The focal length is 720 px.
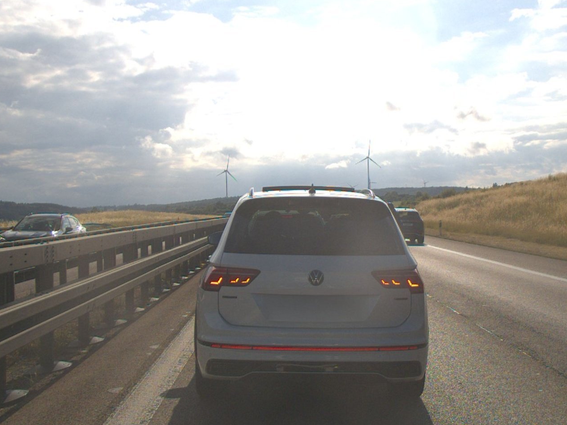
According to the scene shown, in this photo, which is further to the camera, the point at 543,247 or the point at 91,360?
the point at 543,247

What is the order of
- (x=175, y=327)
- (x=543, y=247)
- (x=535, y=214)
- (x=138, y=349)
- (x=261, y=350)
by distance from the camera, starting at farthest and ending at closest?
(x=535, y=214), (x=543, y=247), (x=175, y=327), (x=138, y=349), (x=261, y=350)

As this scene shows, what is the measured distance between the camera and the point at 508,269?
63.0 ft

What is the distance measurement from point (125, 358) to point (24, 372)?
46.7 inches

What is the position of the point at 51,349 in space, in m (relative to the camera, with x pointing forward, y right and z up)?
(7.54, -2.40, -1.35)

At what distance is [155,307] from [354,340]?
7.17 metres

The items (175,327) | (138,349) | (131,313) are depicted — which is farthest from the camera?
(131,313)

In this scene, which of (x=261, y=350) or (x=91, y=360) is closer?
(x=261, y=350)

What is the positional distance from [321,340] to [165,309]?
622 cm

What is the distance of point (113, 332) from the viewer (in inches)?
380

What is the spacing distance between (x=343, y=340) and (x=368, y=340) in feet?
0.67

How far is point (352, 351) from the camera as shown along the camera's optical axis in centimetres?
492

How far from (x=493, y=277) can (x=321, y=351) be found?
12504mm

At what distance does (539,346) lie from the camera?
7.98 m

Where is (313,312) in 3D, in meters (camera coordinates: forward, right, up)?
(5.01, 0.20, -0.66)

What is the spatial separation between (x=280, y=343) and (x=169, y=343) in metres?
3.55

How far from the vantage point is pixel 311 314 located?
17.0 ft

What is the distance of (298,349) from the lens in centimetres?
493

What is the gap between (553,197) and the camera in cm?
5947

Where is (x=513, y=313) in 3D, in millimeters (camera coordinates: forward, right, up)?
(10781, 3443, -1441)

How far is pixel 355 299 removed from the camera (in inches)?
210

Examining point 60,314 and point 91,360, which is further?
point 91,360

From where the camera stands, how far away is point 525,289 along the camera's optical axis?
45.6ft
